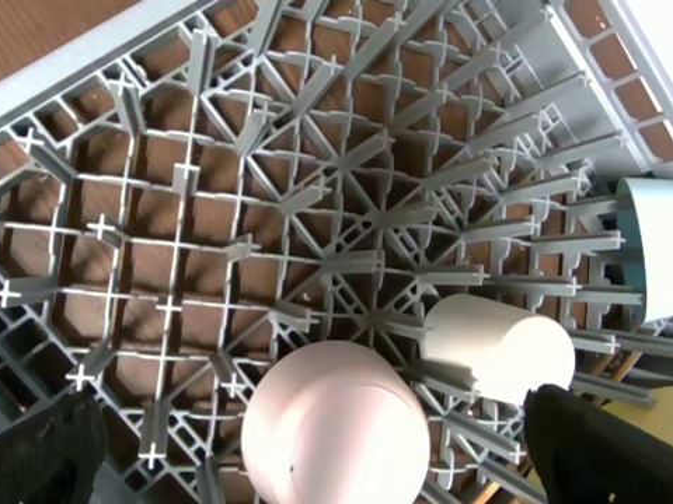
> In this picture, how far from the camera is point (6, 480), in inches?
It's 2.4 in away.
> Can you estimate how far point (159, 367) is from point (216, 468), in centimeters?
Close to 7.8 cm.
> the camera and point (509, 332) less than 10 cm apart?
No.
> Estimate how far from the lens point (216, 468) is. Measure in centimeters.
That's 29.4 cm.
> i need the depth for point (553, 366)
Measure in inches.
Depth: 11.6 in.
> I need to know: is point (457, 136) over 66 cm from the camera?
No.
